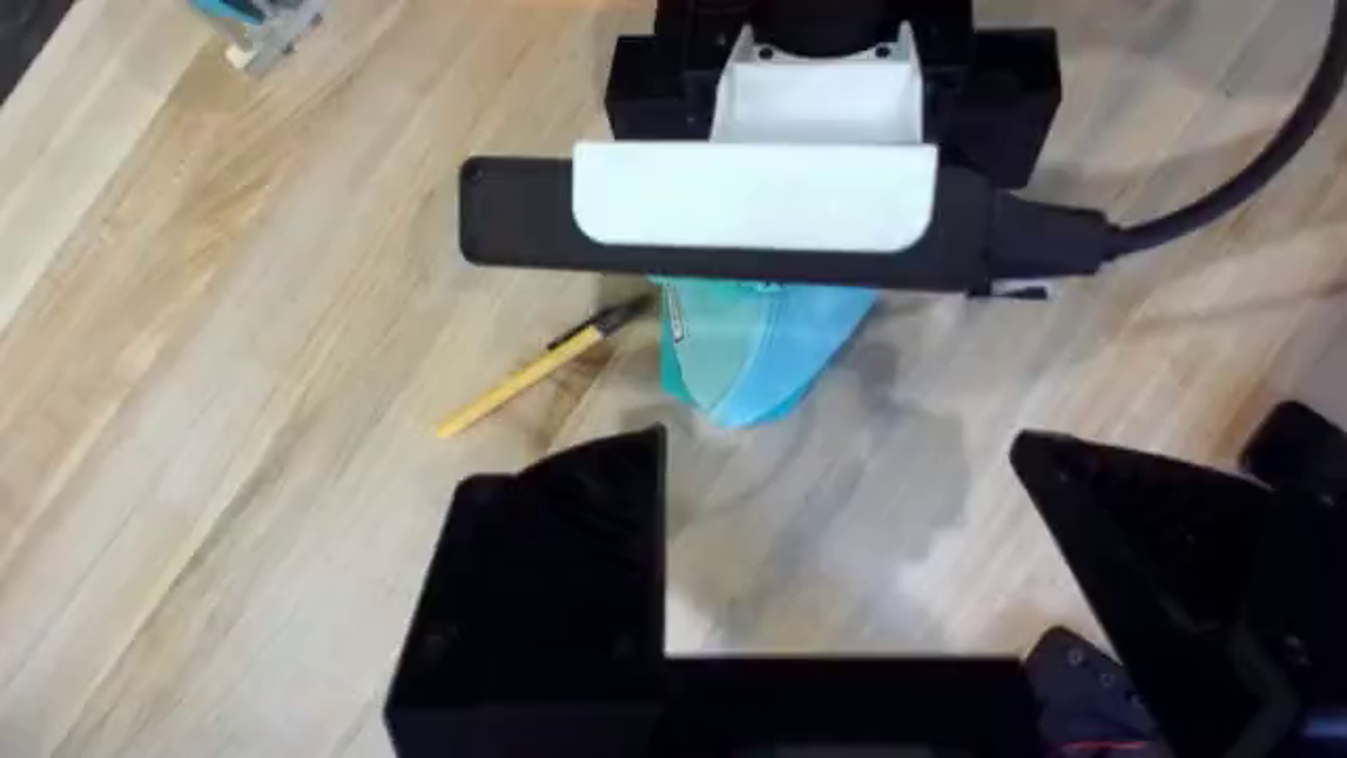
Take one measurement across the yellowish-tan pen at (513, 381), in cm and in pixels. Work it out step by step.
Real span ≈ 14.6 cm
Edge pixels: (438, 431), (648, 295)
Span in pixels = √((648 - 438)² + (431 - 295)²) = 250 px
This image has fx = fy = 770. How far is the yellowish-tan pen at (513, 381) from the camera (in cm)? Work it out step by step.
Depth = focal length × real span / span in pixels = 770 × 14.6 / 250 = 45.0 cm
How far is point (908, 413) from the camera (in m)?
0.435
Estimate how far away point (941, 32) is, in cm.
27.2
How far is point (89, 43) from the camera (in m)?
0.479
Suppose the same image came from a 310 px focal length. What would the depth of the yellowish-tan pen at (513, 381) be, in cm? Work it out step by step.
Depth = focal length × real span / span in pixels = 310 × 14.6 / 250 = 18.1 cm
